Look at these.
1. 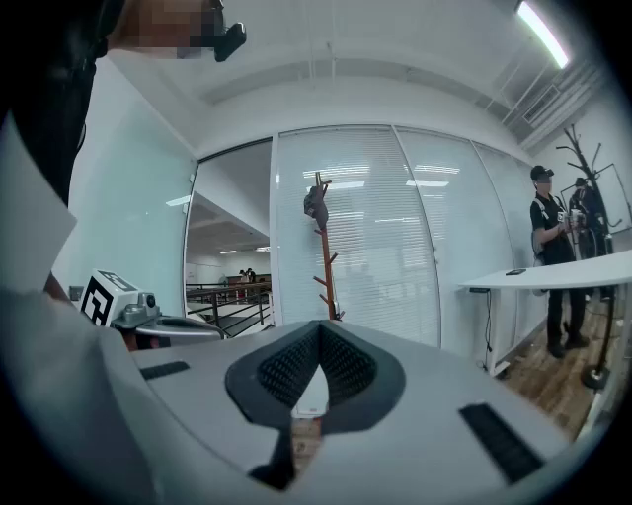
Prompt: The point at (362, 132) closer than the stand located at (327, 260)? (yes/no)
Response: No.

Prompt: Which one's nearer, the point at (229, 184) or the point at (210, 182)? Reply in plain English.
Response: It's the point at (210, 182).

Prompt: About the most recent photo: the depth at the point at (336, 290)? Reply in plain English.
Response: Its depth is about 0.908 metres.

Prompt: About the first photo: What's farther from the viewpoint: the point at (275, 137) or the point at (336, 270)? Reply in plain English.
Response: The more distant is the point at (275, 137).

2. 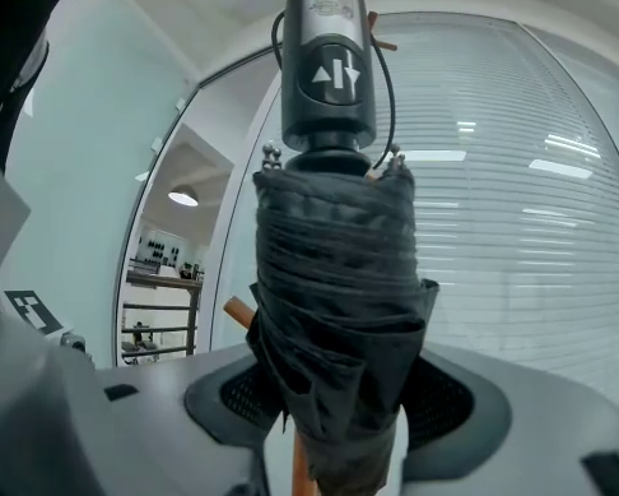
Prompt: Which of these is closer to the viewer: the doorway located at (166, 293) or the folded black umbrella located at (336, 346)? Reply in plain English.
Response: I'd say the folded black umbrella.

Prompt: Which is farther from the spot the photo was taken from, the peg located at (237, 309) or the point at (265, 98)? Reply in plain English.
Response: The point at (265, 98) is deeper.

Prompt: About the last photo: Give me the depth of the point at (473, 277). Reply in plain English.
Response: It's roughly 0.243 metres from the lens.

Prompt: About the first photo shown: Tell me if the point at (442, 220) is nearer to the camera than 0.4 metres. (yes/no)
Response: No.

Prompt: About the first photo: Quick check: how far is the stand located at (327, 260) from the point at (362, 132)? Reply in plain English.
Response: Best guess: 1.226 metres.

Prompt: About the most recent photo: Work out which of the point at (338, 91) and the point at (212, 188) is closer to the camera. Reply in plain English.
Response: Looks like the point at (338, 91).

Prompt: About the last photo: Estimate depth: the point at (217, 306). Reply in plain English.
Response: 0.426 metres from the camera.

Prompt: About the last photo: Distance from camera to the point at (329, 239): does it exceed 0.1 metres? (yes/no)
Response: No.

